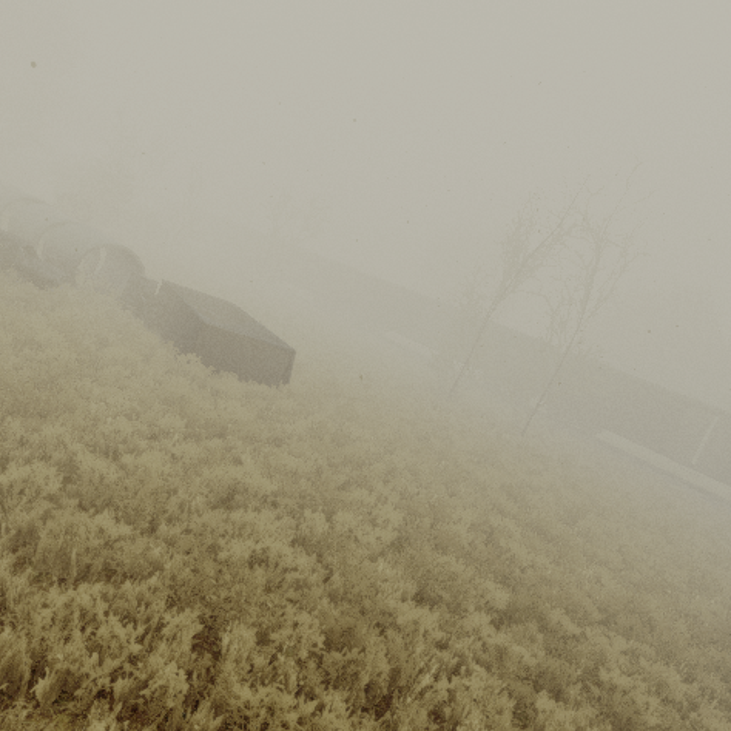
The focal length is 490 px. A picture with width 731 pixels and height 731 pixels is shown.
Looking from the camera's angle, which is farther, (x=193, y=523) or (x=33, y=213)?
(x=33, y=213)

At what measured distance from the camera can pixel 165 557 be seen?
17.7 feet

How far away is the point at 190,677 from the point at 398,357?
32.5 metres

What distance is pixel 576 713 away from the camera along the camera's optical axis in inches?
233

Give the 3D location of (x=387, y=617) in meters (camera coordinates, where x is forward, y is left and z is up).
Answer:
(6.24, -0.26, -3.08)

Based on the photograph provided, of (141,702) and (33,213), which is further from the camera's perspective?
(33,213)

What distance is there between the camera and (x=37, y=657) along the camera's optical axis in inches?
155

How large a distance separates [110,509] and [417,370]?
29.0 m

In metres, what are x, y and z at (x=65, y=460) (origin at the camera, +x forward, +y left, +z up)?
(6.54, 4.04, -1.26)

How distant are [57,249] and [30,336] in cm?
939

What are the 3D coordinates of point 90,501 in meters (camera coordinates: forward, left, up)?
(6.17, 3.48, -1.71)

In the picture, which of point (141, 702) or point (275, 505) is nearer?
point (141, 702)

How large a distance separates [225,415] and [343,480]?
2.65 m

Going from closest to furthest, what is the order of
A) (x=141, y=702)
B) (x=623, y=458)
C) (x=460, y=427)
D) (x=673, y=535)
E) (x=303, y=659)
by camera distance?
(x=141, y=702) → (x=303, y=659) → (x=673, y=535) → (x=460, y=427) → (x=623, y=458)

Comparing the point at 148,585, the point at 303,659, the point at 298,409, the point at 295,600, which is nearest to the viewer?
the point at 303,659

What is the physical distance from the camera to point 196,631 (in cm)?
474
